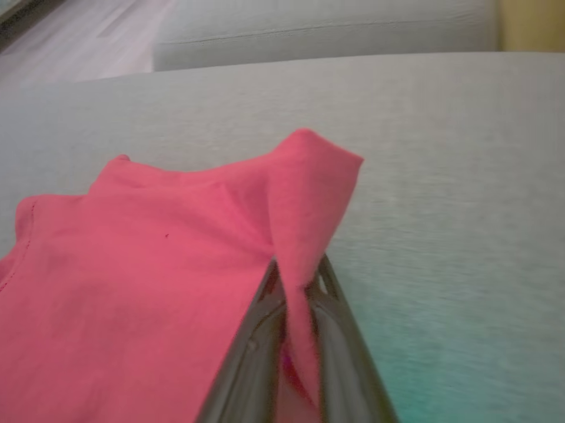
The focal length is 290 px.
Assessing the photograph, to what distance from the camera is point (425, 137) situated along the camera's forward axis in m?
0.19

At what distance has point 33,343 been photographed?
0.467ft

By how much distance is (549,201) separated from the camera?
5.81 inches

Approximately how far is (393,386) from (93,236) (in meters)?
0.17

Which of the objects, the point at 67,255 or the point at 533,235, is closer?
the point at 533,235

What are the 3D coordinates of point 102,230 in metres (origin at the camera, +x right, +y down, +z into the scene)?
(-0.104, 0.011, 0.170)

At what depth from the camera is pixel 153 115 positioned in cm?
28.3

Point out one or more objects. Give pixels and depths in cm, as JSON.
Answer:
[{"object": "red cloth", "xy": [154, 264], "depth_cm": 14.8}]

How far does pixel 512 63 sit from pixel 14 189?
43.6 centimetres

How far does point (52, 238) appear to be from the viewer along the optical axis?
17.4 cm

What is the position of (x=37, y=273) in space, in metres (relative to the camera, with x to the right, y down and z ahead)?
(-0.139, 0.035, 0.164)

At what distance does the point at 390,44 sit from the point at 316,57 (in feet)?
0.34

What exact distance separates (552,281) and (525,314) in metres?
0.02

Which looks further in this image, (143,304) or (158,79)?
(158,79)

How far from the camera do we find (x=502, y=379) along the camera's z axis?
10.7cm

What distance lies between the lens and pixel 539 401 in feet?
0.33

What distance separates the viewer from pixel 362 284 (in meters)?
0.14

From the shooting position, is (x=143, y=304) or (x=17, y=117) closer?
(x=143, y=304)
